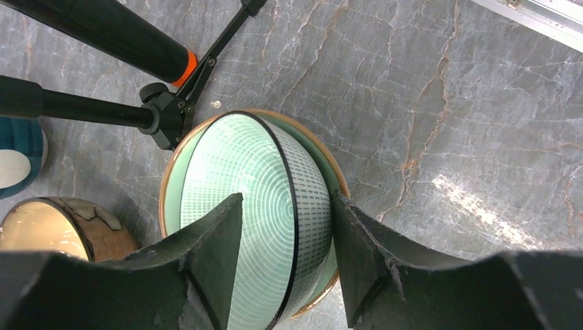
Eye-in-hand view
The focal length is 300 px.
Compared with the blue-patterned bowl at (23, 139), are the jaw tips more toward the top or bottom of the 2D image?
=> bottom
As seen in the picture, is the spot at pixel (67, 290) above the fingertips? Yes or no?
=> no
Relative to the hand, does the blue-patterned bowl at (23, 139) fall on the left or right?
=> left
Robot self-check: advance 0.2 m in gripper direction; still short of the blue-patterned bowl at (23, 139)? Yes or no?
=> no
